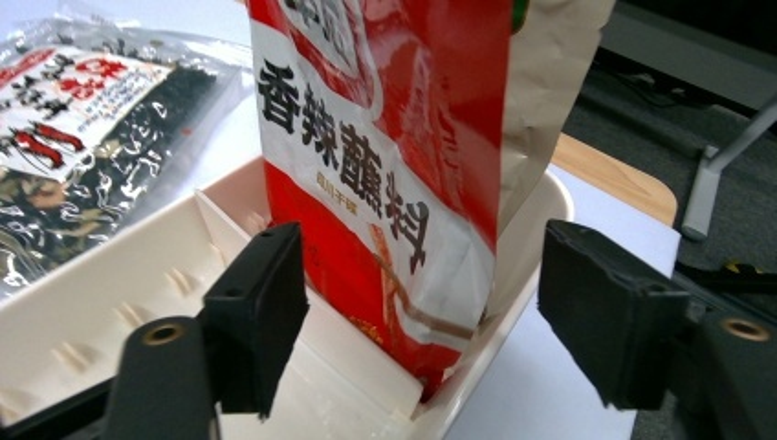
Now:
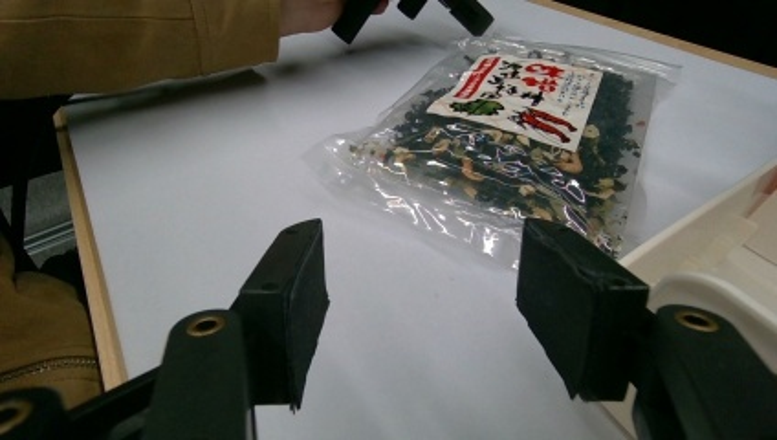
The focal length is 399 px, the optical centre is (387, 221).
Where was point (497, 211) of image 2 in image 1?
out of view
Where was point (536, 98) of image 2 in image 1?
[57, 108]
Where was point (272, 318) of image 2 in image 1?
on the gripper
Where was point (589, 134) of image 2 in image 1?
[102, 153]
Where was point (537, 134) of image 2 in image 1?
[23, 161]
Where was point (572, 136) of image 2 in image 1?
[72, 159]
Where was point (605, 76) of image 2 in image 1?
[175, 73]
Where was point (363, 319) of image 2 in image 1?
out of view
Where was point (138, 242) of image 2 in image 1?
out of view
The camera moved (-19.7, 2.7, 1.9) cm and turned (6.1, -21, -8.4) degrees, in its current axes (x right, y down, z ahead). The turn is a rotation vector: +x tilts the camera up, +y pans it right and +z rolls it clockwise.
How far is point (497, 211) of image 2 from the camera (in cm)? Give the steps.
Same point in image 1: out of view, so can't triangulate
Estimated depth ≈ 22.5 cm
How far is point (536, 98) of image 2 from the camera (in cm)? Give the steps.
Same point in image 1: (57, 108)
Lens distortion: small
With the camera's turn undone = (57, 108) rotated by (-6.1, 21, 8.4) degrees = (269, 141)
Shift in x = 269 - 536 = -267 px
Pixels from centre = 269 - 387 = -118 px
Depth = (focal length × move right - pixels from centre × move ahead) / shift = (399 × (-19.7) - (-118) × 1.9) / (-267) = (-7860.3 - (-224.2)) / (-267) = -7636.1 / (-267) = 28.6 cm
